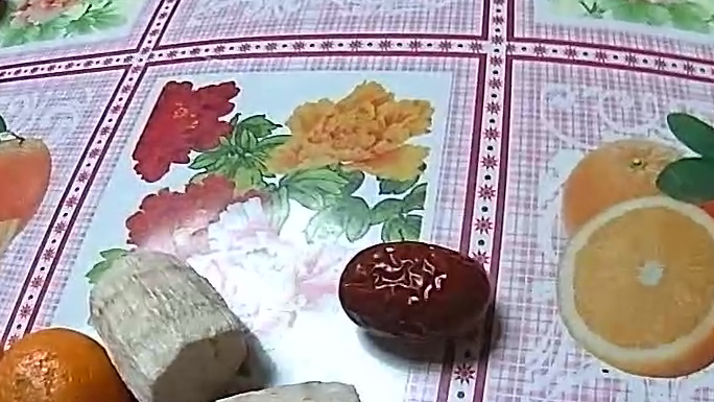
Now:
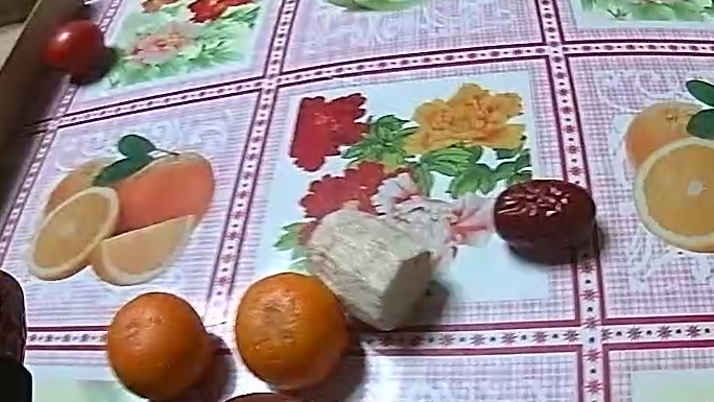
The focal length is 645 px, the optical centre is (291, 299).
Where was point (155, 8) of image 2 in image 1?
out of view
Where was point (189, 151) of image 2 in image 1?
[35, 137]
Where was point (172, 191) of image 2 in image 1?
[6, 186]
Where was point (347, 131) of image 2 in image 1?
[205, 131]
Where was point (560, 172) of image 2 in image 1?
[460, 224]
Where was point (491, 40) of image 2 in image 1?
[414, 26]
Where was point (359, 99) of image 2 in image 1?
[231, 90]
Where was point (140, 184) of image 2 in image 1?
out of view
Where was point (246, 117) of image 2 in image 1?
[104, 100]
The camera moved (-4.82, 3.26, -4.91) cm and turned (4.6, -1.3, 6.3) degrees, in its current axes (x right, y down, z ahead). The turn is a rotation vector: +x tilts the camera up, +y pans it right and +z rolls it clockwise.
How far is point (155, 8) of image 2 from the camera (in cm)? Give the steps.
In image 1: out of view, so can't triangulate
Depth ≈ 34.2 cm
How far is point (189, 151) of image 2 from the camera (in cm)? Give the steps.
In image 1: (35, 137)
Lens distortion: too large to triangulate
Depth ≈ 26.8 cm
